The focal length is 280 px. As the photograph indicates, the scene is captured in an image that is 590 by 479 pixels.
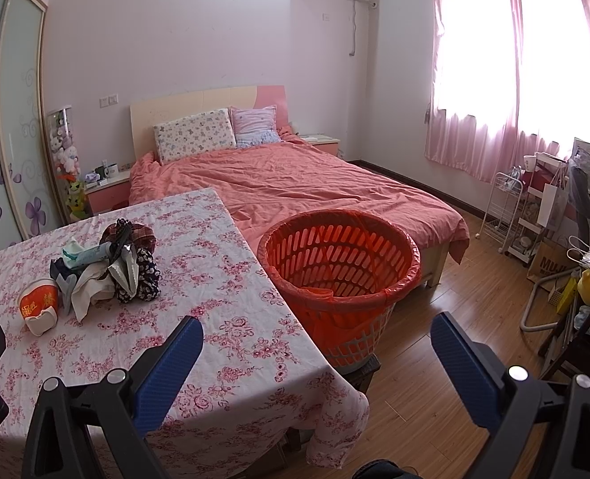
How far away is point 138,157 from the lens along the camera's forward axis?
2.026 metres

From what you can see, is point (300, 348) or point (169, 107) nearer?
point (300, 348)

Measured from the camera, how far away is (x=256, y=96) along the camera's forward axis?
92.47 inches

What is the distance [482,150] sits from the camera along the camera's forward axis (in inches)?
74.31

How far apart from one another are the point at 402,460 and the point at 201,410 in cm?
85.0

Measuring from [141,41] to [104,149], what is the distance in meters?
1.001

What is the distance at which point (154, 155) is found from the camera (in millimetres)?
2012

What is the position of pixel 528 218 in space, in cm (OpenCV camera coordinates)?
(169.5, -15.4, 146.7)

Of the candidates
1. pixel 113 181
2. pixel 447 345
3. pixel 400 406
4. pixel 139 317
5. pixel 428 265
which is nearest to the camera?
pixel 447 345

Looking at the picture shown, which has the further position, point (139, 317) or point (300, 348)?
point (139, 317)

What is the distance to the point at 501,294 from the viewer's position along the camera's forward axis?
128.8 centimetres

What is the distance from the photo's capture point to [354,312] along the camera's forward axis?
35.0 centimetres

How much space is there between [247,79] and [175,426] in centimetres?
272.5

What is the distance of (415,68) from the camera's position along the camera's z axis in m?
2.272

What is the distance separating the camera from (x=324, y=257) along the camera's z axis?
61.8 centimetres

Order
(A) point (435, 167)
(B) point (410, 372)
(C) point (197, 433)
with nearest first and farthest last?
(C) point (197, 433) < (B) point (410, 372) < (A) point (435, 167)

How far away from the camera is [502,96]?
155.1cm

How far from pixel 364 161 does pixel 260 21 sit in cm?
213.8

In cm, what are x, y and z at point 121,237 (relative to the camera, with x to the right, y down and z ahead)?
(-24.3, -0.3, 32.9)

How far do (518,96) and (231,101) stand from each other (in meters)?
2.470

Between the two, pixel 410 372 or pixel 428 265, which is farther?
pixel 428 265

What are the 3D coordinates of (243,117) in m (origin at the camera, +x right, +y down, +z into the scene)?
(-0.479, -1.093, 2.280)

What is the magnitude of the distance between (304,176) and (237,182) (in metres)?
0.394
